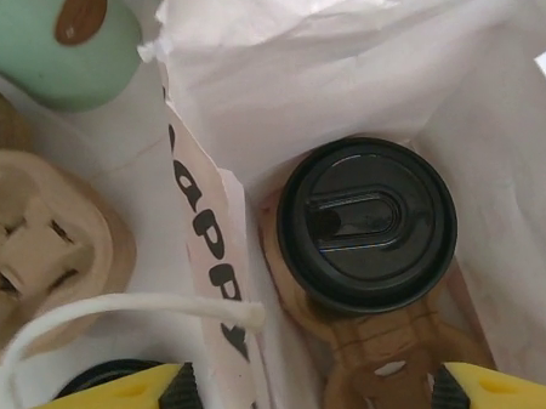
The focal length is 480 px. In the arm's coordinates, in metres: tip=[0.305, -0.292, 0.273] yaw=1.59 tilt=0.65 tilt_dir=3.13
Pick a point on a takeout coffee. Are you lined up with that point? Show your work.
Takeout coffee: at (368, 226)
Spot straight below the gripper: (306, 331)
Error right in the picture ≈ 0.029 m
Error up in the picture ≈ 0.052 m
Picture right, in the arm's axes = (cos(yaw), sin(yaw)) = (cos(1.59), sin(1.59)) = (-0.019, 1.000)
Picture up, in the arm's axes = (-sin(yaw), cos(yaw)) = (-1.000, -0.019)
Move = error right × picture right + error up × picture up = 0.029 × (-0.019, 1.000) + 0.052 × (-1.000, -0.019) = (-0.053, 0.028) m
Target = tip + move = (0.305, -0.292) + (-0.053, 0.028) = (0.252, -0.264) m
Length of the move = √((-0.053)² + 0.028²) = 0.060 m
Lined up (within 0.02 m)? 0.060 ≥ 0.02, so no
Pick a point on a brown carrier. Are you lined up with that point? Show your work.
Brown carrier: at (384, 369)
Spot straight below the gripper: (306, 331)
Error right in the picture ≈ 0.050 m
Error up in the picture ≈ -0.025 m
Picture right, in the arm's axes = (cos(yaw), sin(yaw)) = (cos(1.59), sin(1.59)) = (-0.019, 1.000)
Picture up, in the arm's axes = (-sin(yaw), cos(yaw)) = (-1.000, -0.019)
Move = error right × picture right + error up × picture up = 0.050 × (-0.019, 1.000) + (-0.025) × (-1.000, -0.019) = (0.024, 0.050) m
Target = tip + move = (0.305, -0.292) + (0.024, 0.050) = (0.329, -0.242) m
Length of the move = √(0.024² + 0.050²) = 0.055 m
Lined up (within 0.02 m)? 0.055 ≥ 0.02, so no
